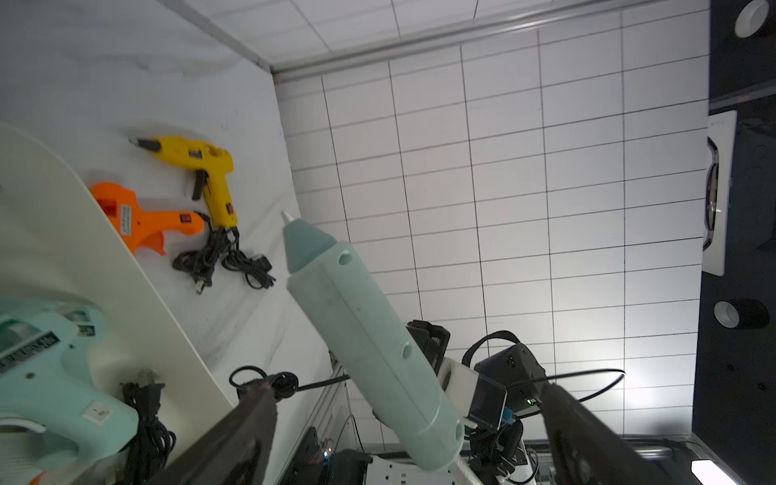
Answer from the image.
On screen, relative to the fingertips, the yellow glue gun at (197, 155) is higher.
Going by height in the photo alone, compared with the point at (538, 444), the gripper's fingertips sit higher.
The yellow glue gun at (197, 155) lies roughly 16.3 inches from the fingertips.
